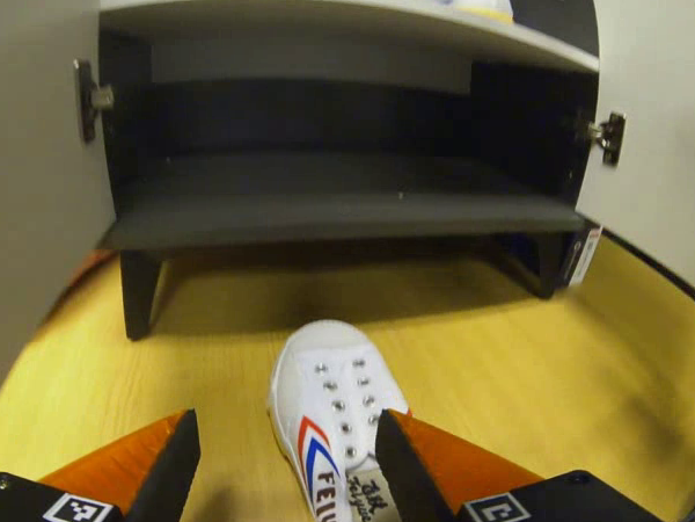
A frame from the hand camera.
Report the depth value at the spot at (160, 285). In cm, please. Close to 36.1 centimetres.
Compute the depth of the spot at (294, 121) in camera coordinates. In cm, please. The spot at (294, 121) sits about 46.9 centimetres away.
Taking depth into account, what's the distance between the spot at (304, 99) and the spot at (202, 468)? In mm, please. Roughly 482 millimetres.
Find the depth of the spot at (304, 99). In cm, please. Estimated at 45.5 centimetres.
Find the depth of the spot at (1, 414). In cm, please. Its depth is about 17.0 centimetres.
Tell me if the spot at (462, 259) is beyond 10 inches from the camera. yes
